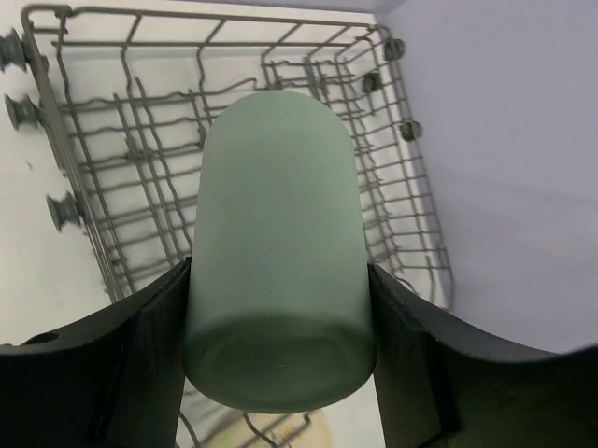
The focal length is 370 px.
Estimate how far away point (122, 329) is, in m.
0.081
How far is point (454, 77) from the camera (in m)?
0.617
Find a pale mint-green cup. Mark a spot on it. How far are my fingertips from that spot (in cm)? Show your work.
Where the fingertips would meet: pixel (283, 270), depth ≈ 14.9 cm
Pale mint-green cup: pixel (278, 333), depth ≈ 10.0 cm
Ahead = object depth - fingertip depth = 10.0 - 14.9 = -4.9 cm
Right of the fingertips ≈ 0.1 cm
Down from the fingertips ≈ 1.2 cm
Total distance = sqrt(ahead^2 + right^2 + down^2) = sqrt((-4.9)^2 + 0.1^2 + 1.2^2) = 5.0 cm
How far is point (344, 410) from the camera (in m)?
0.543
